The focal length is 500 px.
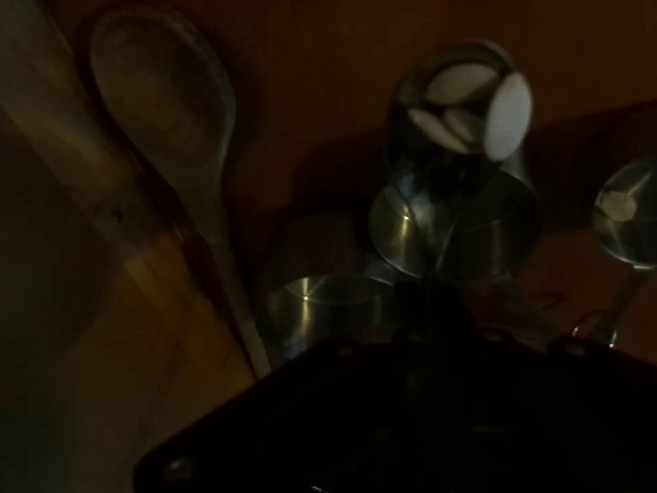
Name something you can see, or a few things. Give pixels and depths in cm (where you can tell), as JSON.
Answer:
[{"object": "metal measuring cup", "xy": [495, 233], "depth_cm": 22.1}, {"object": "metal spoon", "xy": [422, 211]}, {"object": "wooden spoon", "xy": [162, 95], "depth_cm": 20.5}]

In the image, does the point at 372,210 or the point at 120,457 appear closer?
the point at 372,210

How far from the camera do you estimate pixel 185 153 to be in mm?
226

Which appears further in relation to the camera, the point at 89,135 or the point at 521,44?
the point at 89,135

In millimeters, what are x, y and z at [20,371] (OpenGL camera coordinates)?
(-114, -46, -188)

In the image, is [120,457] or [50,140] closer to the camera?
[50,140]

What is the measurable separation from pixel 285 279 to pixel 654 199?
159mm

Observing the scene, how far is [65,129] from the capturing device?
0.205 m

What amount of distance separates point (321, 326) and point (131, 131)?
139mm

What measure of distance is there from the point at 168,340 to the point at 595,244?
0.230 meters

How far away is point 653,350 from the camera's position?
0.944 ft

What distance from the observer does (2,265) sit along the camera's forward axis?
0.179m

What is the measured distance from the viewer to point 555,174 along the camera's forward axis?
213 mm

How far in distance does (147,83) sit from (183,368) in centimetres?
16.8

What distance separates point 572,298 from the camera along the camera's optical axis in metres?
0.273

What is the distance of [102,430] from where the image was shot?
23.3 cm

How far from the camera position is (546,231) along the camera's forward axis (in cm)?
24.1

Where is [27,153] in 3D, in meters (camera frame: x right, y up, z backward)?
(-0.111, 0.035, -0.188)
